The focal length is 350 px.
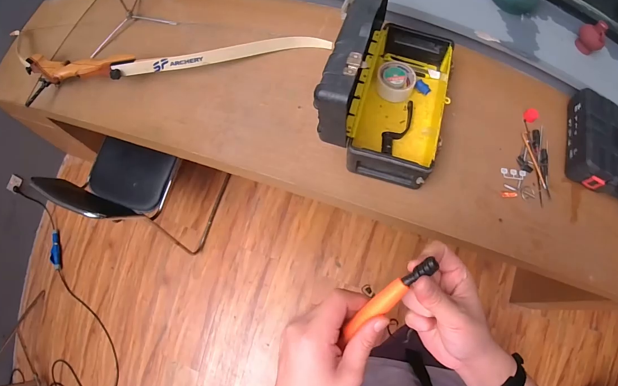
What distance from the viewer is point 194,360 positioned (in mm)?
1395

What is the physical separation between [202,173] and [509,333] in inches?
65.70

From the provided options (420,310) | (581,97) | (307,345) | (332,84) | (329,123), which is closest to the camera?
(307,345)

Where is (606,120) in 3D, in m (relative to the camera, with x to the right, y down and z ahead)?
(0.770, -0.226, 0.650)

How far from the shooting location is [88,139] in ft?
4.067

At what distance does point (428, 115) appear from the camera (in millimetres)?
790

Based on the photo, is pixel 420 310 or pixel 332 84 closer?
pixel 420 310

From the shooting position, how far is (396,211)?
732 mm

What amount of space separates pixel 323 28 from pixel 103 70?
66.3 centimetres

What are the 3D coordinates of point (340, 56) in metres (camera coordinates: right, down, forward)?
(0.044, -0.218, 0.518)

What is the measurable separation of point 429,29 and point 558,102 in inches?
16.64

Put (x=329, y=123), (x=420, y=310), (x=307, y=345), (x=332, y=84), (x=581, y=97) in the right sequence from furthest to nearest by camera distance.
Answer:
(x=581, y=97) > (x=329, y=123) > (x=332, y=84) > (x=420, y=310) > (x=307, y=345)

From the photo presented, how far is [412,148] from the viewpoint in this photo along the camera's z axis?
2.482 ft

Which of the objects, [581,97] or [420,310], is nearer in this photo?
[420,310]

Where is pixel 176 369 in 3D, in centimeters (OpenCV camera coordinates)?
(-65.0, 78.7, 137.2)

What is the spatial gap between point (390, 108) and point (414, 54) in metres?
0.185

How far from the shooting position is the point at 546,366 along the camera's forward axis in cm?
126.9

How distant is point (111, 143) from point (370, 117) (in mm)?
1055

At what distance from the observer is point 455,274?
1.005ft

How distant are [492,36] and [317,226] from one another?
1.069 m

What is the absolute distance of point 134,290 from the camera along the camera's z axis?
150.4 cm

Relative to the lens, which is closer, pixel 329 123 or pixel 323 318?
pixel 323 318

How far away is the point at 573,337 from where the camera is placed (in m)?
1.308
